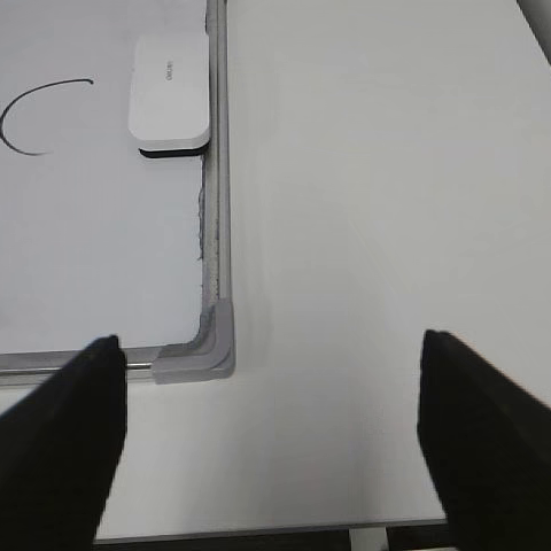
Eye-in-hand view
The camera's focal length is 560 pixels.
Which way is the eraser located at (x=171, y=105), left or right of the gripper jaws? left
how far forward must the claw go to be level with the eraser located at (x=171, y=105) 0.343m
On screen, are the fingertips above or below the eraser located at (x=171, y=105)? below
